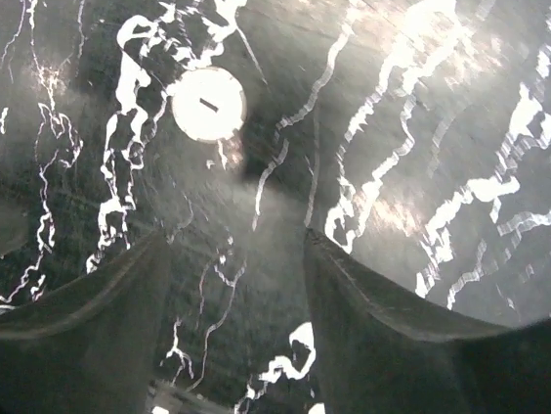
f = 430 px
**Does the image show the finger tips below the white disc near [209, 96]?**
Yes.

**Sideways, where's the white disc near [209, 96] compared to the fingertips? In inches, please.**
Something like 0.5 inches to the left.

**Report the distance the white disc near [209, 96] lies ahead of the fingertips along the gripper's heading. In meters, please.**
Close to 0.098 meters.

